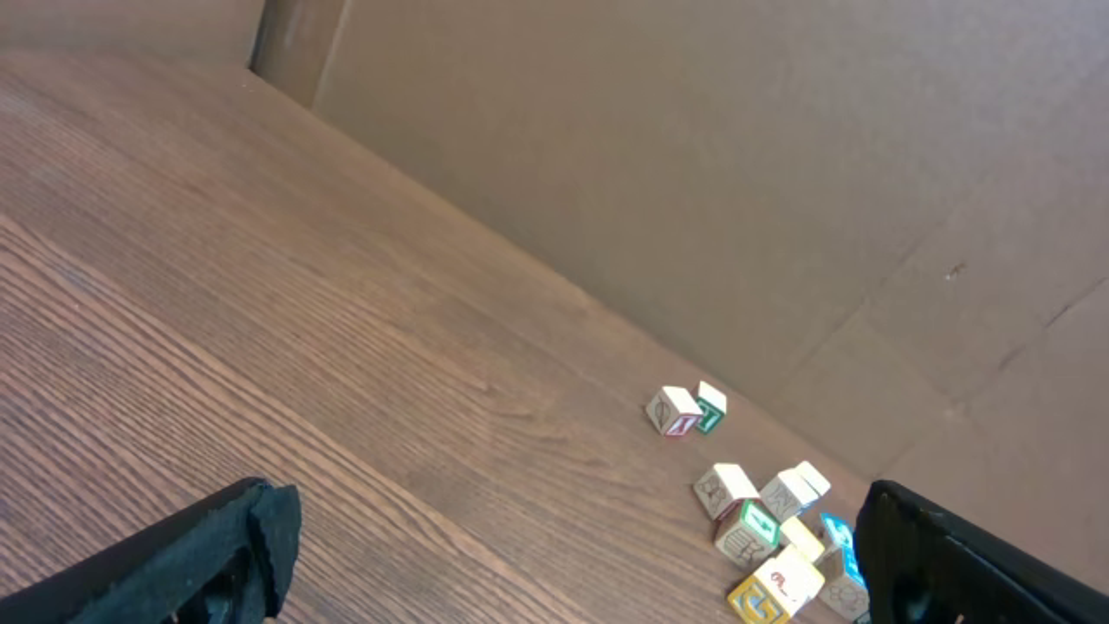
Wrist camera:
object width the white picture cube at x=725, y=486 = 3.8 centimeters
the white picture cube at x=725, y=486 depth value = 41.2 centimeters
